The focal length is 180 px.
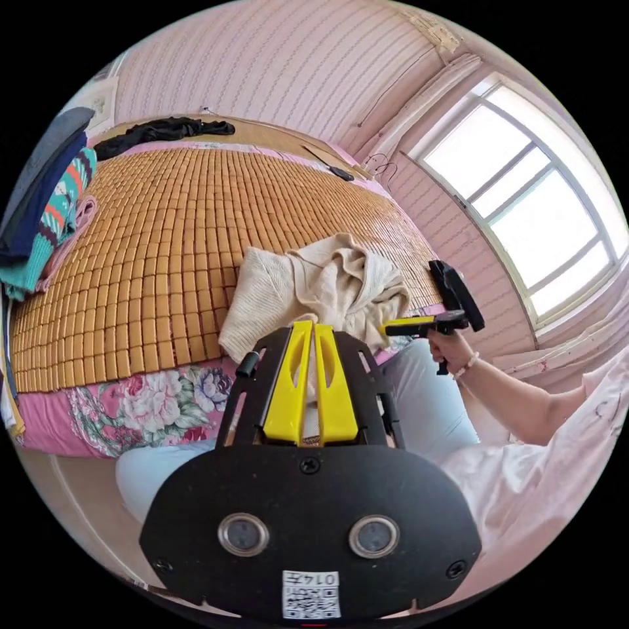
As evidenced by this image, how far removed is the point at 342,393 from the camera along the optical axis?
0.075m

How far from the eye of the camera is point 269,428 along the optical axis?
0.200 ft

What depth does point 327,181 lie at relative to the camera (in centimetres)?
74.8

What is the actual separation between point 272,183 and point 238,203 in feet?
0.676

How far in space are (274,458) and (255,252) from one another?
12.75 inches

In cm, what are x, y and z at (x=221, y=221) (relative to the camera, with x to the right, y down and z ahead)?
(-22.4, -23.0, 35.8)

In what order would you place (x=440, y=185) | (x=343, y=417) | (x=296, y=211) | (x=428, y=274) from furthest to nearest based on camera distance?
(x=440, y=185), (x=428, y=274), (x=296, y=211), (x=343, y=417)

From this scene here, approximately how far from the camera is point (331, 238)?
494 mm

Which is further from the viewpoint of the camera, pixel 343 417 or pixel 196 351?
pixel 196 351

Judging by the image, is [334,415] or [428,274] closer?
[334,415]

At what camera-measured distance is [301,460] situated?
1.85 inches

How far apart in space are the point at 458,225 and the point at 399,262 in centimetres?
124.1

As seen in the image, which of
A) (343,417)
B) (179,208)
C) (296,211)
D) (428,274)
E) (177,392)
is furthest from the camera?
(428,274)

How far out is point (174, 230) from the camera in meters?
0.289

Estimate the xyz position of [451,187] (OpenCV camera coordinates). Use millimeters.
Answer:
(1316, -1305, 1212)

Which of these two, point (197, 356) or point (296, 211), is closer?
point (197, 356)

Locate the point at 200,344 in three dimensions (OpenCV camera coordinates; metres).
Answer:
(-0.178, 0.036, 0.246)

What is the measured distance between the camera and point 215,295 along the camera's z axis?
28.7cm

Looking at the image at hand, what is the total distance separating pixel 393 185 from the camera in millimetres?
1560

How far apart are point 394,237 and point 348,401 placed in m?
0.902

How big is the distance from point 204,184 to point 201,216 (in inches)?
6.43

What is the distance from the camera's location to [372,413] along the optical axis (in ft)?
0.218

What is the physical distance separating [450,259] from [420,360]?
1.450 metres
